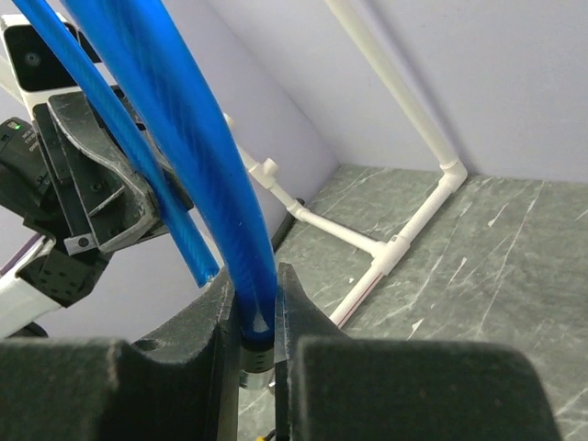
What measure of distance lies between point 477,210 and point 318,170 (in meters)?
0.495

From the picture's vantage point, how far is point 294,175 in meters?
1.041

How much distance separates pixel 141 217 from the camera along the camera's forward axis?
0.678 feet

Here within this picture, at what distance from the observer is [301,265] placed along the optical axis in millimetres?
877

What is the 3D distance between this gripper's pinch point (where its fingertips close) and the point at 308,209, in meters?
0.884

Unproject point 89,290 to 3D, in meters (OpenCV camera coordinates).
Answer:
(-0.193, 0.066, 0.366)

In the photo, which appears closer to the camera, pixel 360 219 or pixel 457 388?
pixel 457 388

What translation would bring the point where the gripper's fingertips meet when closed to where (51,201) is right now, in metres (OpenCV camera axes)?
(-0.184, -0.033, 0.163)

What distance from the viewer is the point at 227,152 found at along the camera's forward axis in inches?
3.40

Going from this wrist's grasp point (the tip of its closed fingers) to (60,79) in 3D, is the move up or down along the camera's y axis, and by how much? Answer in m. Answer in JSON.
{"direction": "up", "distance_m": 0.111}

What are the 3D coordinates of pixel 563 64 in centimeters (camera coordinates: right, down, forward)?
(30.0, -17.3, 45.2)

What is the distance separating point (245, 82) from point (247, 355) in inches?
36.17

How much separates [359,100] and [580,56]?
0.406m

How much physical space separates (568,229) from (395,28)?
0.360 meters

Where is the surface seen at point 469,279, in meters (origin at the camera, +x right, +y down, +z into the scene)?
(0.248, 0.084, 0.574)

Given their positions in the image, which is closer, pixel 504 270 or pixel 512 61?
pixel 512 61

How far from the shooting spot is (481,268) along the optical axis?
57.3 cm

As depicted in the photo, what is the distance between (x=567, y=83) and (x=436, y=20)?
0.173 m

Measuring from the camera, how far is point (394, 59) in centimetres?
63.2

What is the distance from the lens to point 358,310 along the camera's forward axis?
2.214 feet

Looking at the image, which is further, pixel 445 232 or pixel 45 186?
pixel 445 232

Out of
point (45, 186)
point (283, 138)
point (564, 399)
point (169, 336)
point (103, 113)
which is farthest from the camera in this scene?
point (283, 138)

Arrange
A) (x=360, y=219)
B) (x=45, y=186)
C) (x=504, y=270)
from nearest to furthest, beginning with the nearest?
(x=45, y=186), (x=504, y=270), (x=360, y=219)

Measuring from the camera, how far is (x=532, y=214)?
57.8 centimetres

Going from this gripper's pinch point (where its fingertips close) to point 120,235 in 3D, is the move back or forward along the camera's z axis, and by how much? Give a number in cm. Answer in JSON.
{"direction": "forward", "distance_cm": 7.6}

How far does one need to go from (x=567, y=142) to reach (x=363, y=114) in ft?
1.253

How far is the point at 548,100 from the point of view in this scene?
50.0cm
